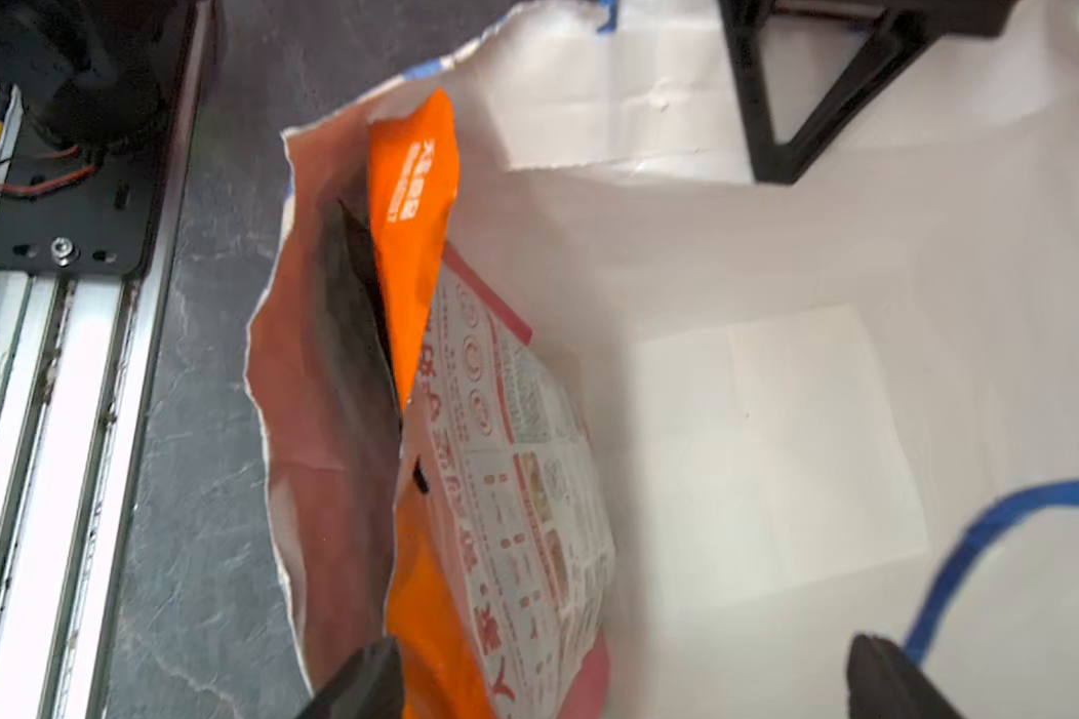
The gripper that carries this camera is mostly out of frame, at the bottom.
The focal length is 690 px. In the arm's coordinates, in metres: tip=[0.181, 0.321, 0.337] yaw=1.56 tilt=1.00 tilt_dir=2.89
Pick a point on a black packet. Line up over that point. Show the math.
Black packet: pixel (350, 316)
Spot straight below the gripper: (492, 683)
Error right in the picture: about -0.048 m
Error up in the picture: about 0.086 m
Picture right, in the arm's axes = (cos(yaw), sin(yaw)) = (cos(1.56), sin(1.56)) = (0.011, 1.000)
Picture up, in the arm's axes = (-sin(yaw), cos(yaw)) = (-1.000, 0.011)
Move = error right * picture right + error up * picture up = -0.048 * (0.011, 1.000) + 0.086 * (-1.000, 0.011) = (-0.087, -0.047) m
New position = tip + move = (0.181, 0.321) + (-0.087, -0.047) = (0.094, 0.274) m
Length of the move = sqrt((-0.087)^2 + (-0.047)^2) = 0.099 m
Already lined up (within 0.02 m)? 0.099 >= 0.02, so no
